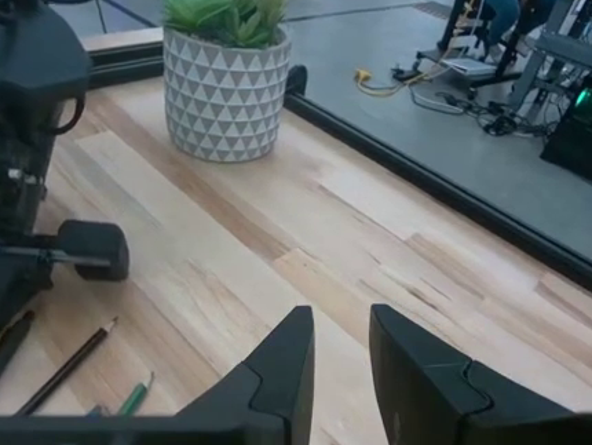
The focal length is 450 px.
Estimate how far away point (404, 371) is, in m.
0.08
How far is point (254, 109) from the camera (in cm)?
46.5
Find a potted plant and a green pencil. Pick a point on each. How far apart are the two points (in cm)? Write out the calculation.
Potted plant: at (225, 40), depth ≈ 43.3 cm
Green pencil: at (139, 390), depth ≈ 28.3 cm
Difference across the image ≈ 29.2 cm
Depth difference = 43.3 - 28.3 = 15.0 cm
Total distance = √(difference across the image² + depth difference²) = √(29.2² + 15.0²) = 32.8 cm
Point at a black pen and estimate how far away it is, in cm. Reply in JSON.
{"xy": [2, 353], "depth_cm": 28.5}
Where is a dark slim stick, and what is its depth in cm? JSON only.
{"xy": [91, 345], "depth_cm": 30.3}
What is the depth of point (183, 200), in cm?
44.2
